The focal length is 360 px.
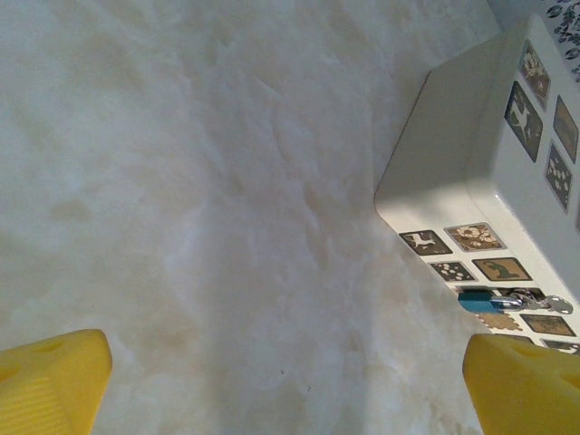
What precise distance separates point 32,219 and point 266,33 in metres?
0.167

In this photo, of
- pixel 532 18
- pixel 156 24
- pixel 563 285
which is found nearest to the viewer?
pixel 156 24

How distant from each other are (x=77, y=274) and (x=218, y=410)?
90 mm

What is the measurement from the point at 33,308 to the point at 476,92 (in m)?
0.279

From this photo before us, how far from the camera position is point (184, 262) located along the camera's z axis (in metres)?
0.170

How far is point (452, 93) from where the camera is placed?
26.5 cm

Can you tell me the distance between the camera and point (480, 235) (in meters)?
0.219

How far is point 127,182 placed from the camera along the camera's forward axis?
0.160 meters

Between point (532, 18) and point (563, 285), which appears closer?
point (563, 285)

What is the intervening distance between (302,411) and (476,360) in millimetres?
131

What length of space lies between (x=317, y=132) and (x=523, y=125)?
0.125 metres

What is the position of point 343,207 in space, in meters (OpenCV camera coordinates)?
(0.040, -0.009, 0.236)

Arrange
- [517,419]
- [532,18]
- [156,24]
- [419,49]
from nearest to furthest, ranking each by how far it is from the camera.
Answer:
[517,419]
[156,24]
[532,18]
[419,49]

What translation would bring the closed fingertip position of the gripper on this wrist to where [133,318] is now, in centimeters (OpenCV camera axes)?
(-6.6, 0.8, 6.0)

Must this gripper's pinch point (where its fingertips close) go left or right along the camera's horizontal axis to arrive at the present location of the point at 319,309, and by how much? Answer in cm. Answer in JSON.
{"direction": "right", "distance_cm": 2.0}

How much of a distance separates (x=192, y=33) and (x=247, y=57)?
0.034 meters

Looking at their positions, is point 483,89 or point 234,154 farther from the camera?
point 483,89

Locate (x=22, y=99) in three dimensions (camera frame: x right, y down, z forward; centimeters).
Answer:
(-10.5, -4.9, 14.2)

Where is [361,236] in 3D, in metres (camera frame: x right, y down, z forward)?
(0.052, 0.011, 0.241)

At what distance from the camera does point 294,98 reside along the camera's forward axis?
0.226 meters

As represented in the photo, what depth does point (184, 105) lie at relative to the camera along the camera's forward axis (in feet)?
0.597

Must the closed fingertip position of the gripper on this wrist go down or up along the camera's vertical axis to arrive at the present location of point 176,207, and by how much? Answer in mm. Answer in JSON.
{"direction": "up", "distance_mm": 40}

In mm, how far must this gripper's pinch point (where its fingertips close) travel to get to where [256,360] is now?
98

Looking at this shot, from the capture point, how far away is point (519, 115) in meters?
0.215

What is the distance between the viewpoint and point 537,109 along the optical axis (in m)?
0.232

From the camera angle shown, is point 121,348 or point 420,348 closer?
point 121,348

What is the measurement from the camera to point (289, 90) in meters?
0.225
